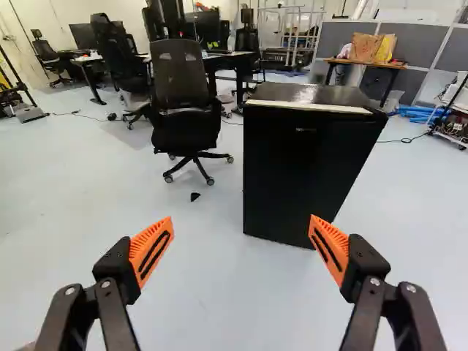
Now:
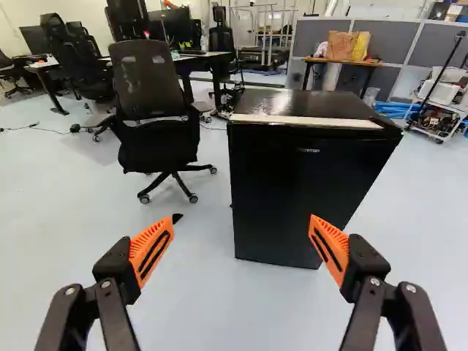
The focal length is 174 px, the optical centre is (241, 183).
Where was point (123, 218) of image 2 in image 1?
[149, 193]
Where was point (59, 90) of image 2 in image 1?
[97, 83]
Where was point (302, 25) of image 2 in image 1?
[327, 27]
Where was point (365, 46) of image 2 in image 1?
[389, 49]
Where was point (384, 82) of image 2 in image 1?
[409, 85]
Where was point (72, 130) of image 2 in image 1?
[109, 118]
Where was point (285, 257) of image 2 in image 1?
[287, 234]
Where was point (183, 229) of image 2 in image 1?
[199, 207]
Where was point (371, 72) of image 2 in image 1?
[395, 75]
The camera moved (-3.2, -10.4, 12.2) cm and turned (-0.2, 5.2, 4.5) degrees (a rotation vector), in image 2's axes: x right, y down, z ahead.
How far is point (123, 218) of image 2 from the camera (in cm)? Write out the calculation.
In image 1: (149, 193)
Lens distortion: small
Corrected for the turn = (149, 193) rotated by (0.2, -5.2, -4.5) degrees = (129, 201)
Disparity in y = 201 - 218 = -17 px
Pixels from centre = 201 - 183 = 18 px
Depth = (focal length * move down - pixels from centre * move ahead) / disparity = (174 * (-10.4) - 18 * 12.2) / (-17) = (-1809.6 - 219.6) / (-17) = -2029.2 / (-17) = 119.4 cm
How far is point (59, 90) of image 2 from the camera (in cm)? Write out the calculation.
In image 1: (97, 83)
Lens distortion: too large to triangulate
Estimated depth: about 420.8 cm
